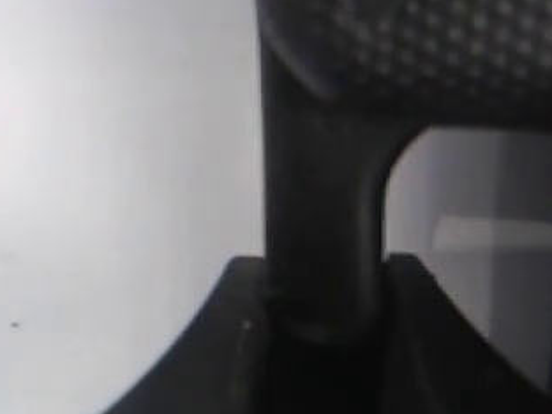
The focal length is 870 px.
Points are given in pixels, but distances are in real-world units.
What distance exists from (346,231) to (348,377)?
0.062 ft

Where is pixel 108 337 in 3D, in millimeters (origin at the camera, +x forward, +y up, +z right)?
(166, -24, -31)

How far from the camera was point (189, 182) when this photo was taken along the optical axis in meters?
0.151

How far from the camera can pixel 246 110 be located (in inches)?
5.67

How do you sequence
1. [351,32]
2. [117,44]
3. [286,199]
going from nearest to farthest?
[351,32] → [286,199] → [117,44]

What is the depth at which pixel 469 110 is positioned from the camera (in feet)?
0.248

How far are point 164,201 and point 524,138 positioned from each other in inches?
2.45

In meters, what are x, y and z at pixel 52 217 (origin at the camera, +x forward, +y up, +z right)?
(0.159, -0.002, -0.040)

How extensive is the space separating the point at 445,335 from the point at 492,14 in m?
0.038

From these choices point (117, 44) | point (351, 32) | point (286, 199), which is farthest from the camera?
point (117, 44)

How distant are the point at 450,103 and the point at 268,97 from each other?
22 millimetres

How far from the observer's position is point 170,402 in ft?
0.267

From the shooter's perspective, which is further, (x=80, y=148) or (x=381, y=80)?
(x=80, y=148)

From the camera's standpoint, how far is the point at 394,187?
5.67 inches

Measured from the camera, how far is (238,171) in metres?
0.149

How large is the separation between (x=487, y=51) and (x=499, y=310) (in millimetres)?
86

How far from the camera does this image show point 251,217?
152mm

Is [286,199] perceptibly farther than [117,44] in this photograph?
No

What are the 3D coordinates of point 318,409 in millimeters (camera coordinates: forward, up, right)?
(105, -24, 5)

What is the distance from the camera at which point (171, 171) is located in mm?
151

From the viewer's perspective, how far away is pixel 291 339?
10.1cm

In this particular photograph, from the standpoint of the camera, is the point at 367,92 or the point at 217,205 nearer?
the point at 367,92

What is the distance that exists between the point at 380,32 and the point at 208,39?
0.072 meters
